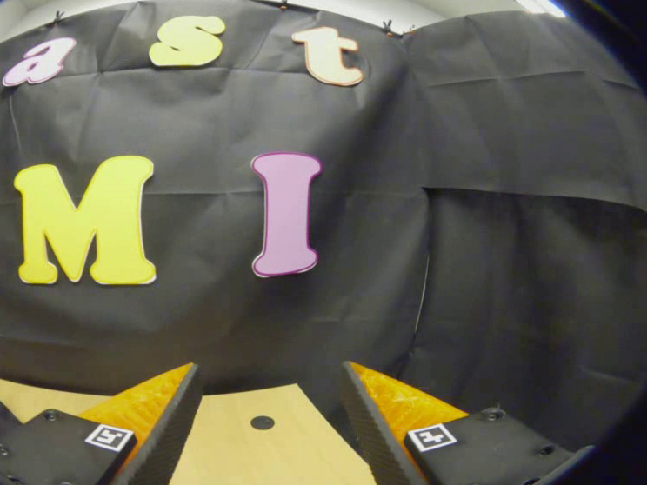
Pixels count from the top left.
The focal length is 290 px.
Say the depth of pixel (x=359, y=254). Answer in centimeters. 81.5 centimeters
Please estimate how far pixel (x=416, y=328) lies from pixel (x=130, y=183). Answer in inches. 39.9 inches
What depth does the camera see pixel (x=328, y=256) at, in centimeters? 76.3 centimeters
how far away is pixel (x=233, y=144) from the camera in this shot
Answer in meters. 0.629 meters
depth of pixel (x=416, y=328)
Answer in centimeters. 93.0 centimeters
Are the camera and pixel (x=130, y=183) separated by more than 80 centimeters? Nope
